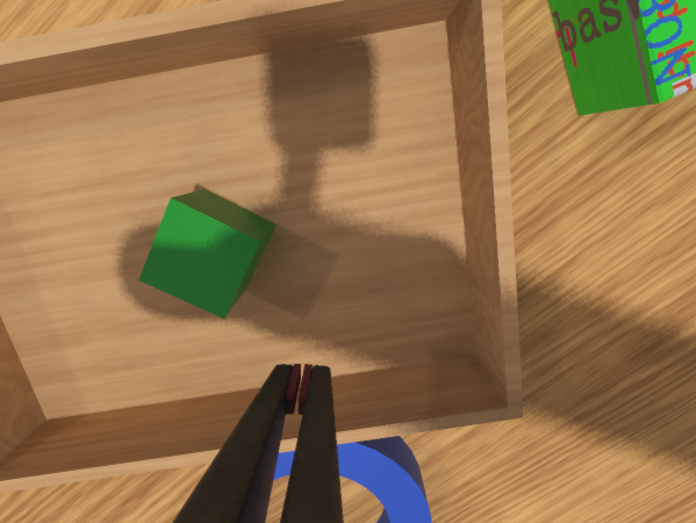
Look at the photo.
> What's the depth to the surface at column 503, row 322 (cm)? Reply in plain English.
14.2 cm, roughly.
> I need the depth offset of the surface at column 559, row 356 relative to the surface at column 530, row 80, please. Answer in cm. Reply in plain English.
Something like 3.3 cm.
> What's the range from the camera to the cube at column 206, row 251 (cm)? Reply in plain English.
Approximately 14.2 cm.
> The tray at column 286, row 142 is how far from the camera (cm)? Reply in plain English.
Roughly 16.4 cm from the viewpoint.
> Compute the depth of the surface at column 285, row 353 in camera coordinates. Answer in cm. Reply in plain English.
Roughly 19.0 cm.
